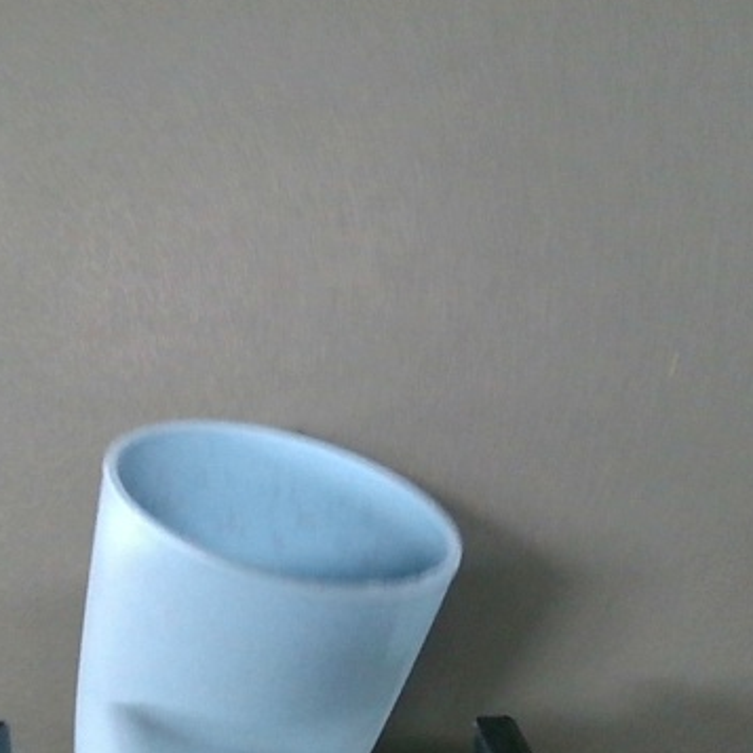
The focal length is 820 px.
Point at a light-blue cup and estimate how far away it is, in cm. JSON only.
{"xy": [260, 614], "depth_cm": 15.5}
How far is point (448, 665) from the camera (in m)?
0.210
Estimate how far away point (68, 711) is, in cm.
26.6
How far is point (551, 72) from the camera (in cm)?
18.4
